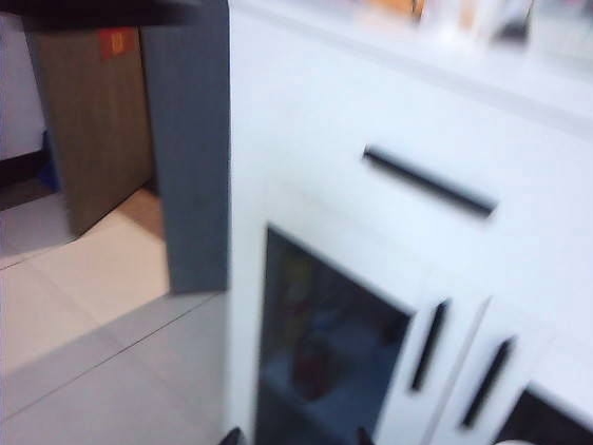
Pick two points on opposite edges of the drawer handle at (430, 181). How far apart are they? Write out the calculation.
Actual span ≈ 14.7 cm
Endpoints: (364, 151), (492, 210)
Span in the image = sqrt((492 - 364)^2 + (210 - 151)^2) = 141 px
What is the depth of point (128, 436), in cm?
129.1
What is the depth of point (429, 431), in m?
0.64
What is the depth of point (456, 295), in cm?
52.0
